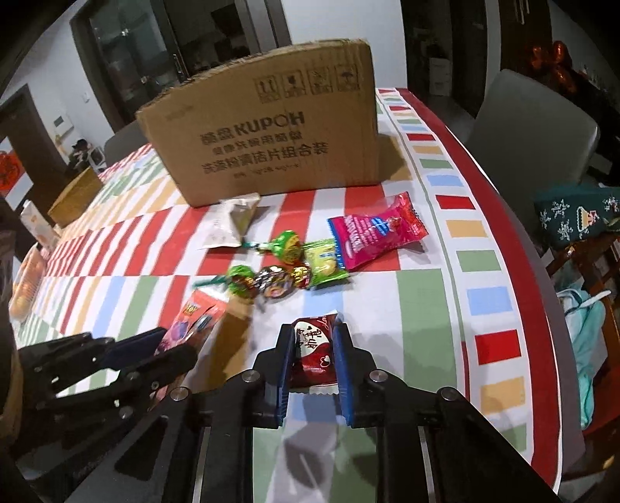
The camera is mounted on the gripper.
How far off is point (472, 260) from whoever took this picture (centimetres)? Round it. 17 centimeters
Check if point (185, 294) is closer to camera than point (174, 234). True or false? true
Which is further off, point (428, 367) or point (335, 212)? point (335, 212)
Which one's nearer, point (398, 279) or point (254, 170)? point (398, 279)
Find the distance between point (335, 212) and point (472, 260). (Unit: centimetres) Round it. 13 centimeters
